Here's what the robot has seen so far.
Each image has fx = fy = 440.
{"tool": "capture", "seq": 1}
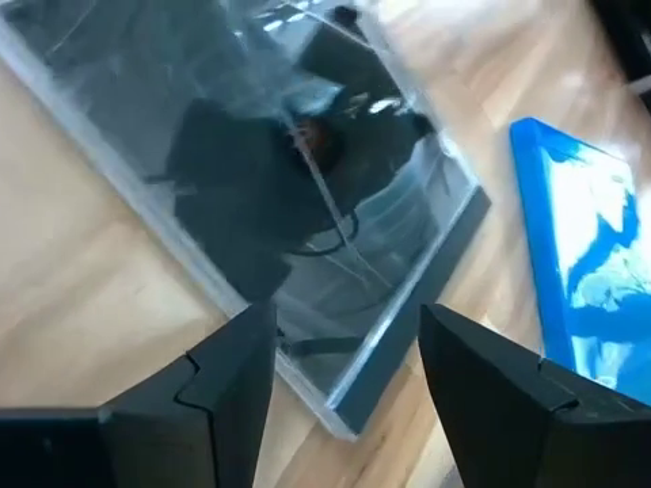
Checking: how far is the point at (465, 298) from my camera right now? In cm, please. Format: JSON {"result_cm": 19.3}
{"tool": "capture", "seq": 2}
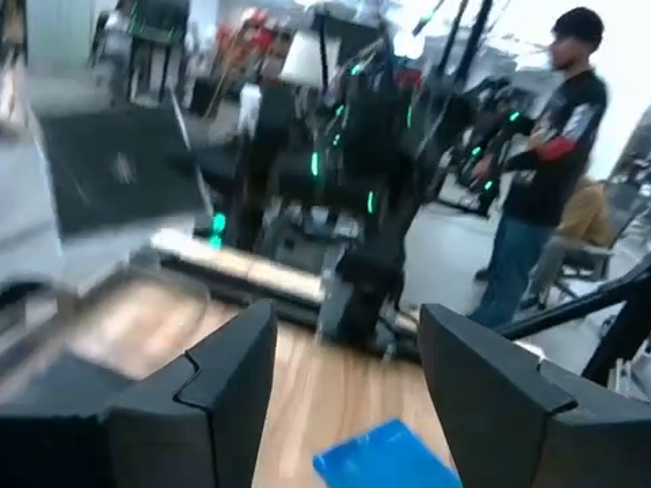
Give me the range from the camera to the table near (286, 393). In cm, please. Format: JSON {"result_cm": 56.0}
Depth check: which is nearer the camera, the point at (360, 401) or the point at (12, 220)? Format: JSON {"result": "point at (360, 401)"}
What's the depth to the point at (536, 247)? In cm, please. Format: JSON {"result_cm": 221.2}
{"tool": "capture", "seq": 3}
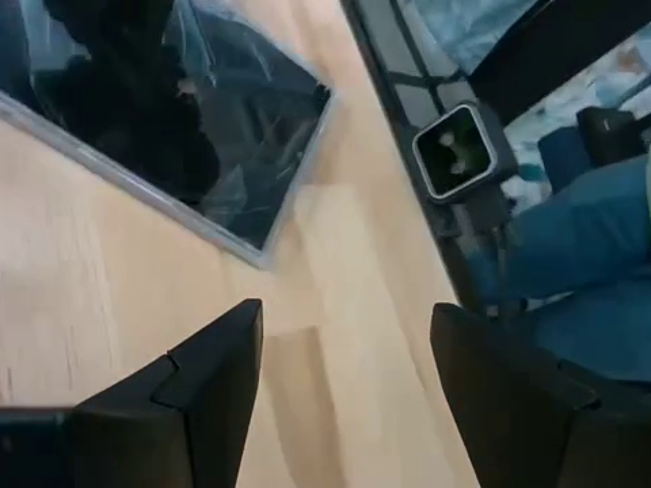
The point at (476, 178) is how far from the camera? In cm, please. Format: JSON {"result_cm": 24.5}
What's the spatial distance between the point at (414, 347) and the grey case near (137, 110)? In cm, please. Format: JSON {"result_cm": 17.3}
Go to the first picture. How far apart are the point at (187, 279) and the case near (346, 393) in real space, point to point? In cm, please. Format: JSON {"result_cm": 6.4}
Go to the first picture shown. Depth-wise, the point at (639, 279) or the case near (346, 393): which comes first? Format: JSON {"result": "case near (346, 393)"}
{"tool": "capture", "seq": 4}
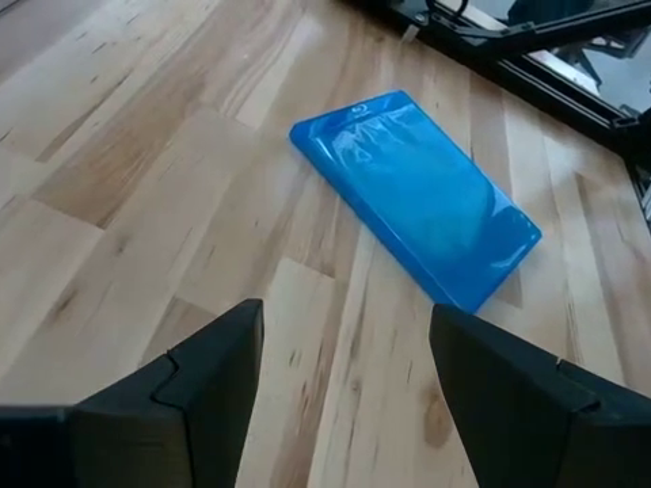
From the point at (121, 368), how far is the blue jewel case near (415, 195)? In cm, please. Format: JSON {"result_cm": 22.1}
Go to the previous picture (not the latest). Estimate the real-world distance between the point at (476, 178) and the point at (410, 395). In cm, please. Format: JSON {"result_cm": 12.2}
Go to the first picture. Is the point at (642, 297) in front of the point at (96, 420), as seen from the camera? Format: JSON {"result": false}
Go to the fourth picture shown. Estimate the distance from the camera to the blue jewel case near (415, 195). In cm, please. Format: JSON {"result_cm": 31.9}
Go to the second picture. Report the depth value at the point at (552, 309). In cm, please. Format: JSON {"result_cm": 64.5}
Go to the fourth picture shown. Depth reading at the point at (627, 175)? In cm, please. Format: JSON {"result_cm": 53.5}
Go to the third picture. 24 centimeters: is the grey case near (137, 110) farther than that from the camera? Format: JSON {"result": false}
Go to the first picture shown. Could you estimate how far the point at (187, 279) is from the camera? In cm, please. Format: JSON {"result_cm": 11.8}
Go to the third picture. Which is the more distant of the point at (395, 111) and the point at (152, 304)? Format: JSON {"result": "point at (395, 111)"}
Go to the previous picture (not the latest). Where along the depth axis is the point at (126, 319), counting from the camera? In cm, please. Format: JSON {"result_cm": 15.3}
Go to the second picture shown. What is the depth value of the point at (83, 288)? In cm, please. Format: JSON {"result_cm": 59.8}
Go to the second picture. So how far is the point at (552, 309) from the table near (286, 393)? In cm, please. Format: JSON {"result_cm": 40.3}
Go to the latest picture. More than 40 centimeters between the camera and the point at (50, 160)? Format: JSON {"result": false}
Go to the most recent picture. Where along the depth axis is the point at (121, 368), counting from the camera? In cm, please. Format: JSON {"result_cm": 18.6}
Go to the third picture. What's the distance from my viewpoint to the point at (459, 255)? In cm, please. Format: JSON {"result_cm": 27.2}
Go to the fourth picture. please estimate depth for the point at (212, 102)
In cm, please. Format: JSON {"result_cm": 30.0}
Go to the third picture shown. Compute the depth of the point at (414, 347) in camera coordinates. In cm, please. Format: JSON {"result_cm": 22.7}
